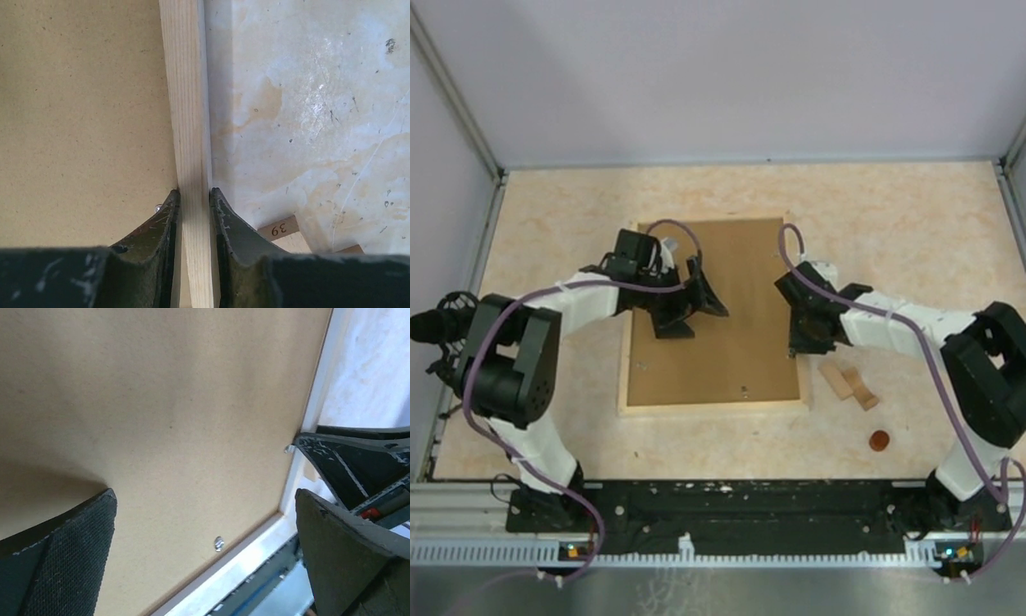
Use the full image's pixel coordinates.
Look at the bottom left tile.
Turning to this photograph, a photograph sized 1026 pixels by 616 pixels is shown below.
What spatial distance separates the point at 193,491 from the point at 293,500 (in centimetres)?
18.6

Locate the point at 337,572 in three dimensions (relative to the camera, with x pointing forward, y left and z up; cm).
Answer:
(10.0, -4.4, -3.6)

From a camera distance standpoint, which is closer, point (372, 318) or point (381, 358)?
point (372, 318)

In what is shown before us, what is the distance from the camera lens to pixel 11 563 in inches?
2.70

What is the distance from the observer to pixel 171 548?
0.221 metres

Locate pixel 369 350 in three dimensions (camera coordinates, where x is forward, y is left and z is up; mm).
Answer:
(339, -186, 126)

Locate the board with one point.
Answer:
(112, 394)

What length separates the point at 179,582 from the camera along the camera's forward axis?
0.257 m

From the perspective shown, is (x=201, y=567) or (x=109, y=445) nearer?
(x=109, y=445)

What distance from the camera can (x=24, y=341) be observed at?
95 millimetres

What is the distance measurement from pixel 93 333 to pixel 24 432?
4.3 centimetres

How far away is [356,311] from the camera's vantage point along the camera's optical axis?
0.268 meters

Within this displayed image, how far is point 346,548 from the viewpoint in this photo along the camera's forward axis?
0.095 metres

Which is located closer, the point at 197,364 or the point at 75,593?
the point at 75,593

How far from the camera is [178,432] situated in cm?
16.8

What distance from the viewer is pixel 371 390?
42.0 centimetres

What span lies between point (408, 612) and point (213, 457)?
0.147 meters

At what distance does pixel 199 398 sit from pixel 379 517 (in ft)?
0.567
